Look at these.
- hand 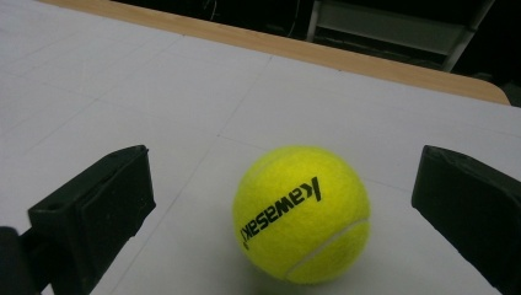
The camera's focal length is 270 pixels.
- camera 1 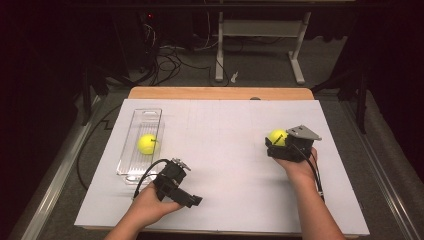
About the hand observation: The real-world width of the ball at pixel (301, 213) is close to 0.062 meters.
